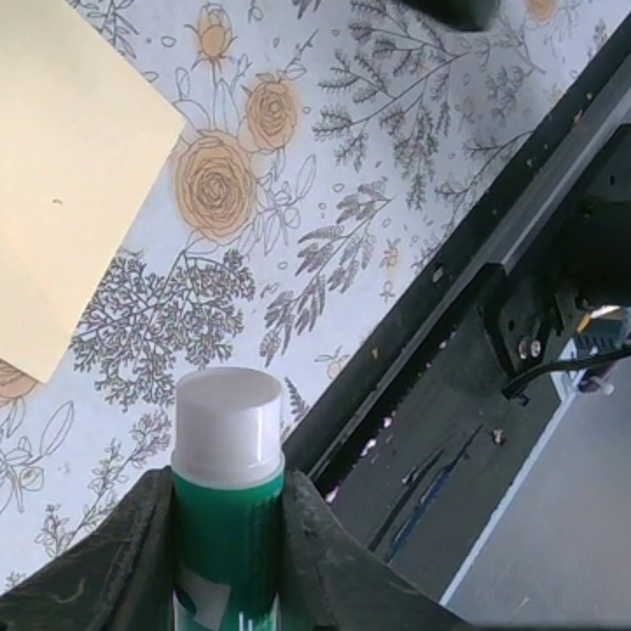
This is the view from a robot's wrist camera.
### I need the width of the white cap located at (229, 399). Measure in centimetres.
I'd put it at 1.7cm.

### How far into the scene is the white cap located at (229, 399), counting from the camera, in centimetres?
The depth is 12.0cm.

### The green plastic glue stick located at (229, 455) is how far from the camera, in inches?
Looks like 4.7in.

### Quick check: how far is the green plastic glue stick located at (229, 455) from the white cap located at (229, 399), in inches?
I'd say 0.4in.

